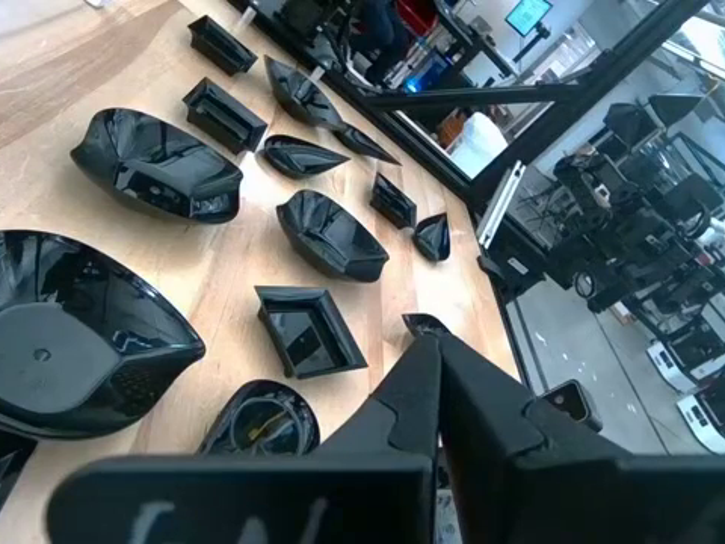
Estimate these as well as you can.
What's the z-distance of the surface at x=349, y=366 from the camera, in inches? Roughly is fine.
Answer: 12 inches
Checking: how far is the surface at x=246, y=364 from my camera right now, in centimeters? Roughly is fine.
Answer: 28 centimeters
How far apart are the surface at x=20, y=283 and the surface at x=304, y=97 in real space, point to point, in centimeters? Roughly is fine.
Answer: 42 centimeters
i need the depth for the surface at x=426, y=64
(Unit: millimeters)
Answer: 3685 millimeters
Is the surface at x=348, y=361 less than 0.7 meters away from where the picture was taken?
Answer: yes
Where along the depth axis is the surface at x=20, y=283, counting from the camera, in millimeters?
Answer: 193 millimeters
